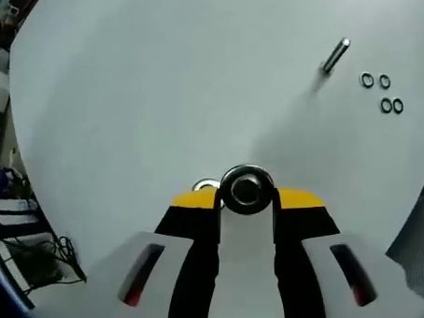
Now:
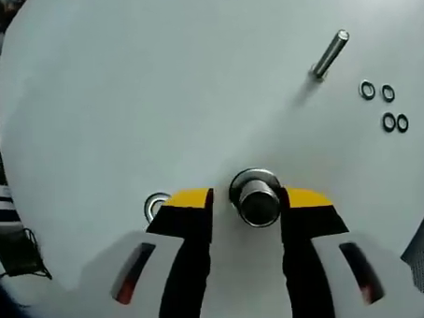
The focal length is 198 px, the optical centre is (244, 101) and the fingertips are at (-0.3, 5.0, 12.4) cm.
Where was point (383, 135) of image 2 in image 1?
[381, 117]
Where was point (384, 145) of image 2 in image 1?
[382, 125]
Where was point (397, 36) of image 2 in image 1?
[392, 30]
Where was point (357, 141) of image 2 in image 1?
[359, 123]
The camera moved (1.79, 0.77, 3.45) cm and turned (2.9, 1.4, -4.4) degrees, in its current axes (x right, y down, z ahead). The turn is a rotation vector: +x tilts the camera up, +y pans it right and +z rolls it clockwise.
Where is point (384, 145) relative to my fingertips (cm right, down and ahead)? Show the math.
Match in image 1: (382, 125)
Lens distortion: too large to triangulate
Depth by eye ≈ 14.8 cm
Right of the camera ≈ 13.2 cm
Down from the camera ≈ 4.2 cm
From the fingertips = (right, down, depth) − fingertips = (13.2, 4.2, 14.8) − (-0.3, 5.0, 12.4) = (13.5, -0.8, 2.4) cm
Would the fingertips close on that exact spot? no
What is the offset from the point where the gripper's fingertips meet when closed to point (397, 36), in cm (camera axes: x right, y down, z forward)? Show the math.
Match in image 1: (392, 30)
Lens distortion: noticeable, but triangulation still works here
With the camera's turn undone = (392, 30) rotated by (-2.9, -1.4, 4.4) degrees = (387, 53)
Shift in y = 53 − 36 = 17 px
Pixels from centre = 53 − 101 = -48 px
Depth = (focal length × move down − pixels from centre × move ahead) / shift = (198 × 0.77 − (-48) × 3.45) / 17 = (152.46 − (-165.6)) / 17 = 318.06 / 17 = 18.7 cm
Right of the camera ≈ 19.7 cm
Down from the camera ≈ -8.2 cm
From the fingertips = (right, down, depth) − fingertips = (19.7, -8.2, 18.7) − (-0.3, 5.0, 12.4) = (20.0, -13.2, 6.3) cm
Would the fingertips close on that exact spot? no
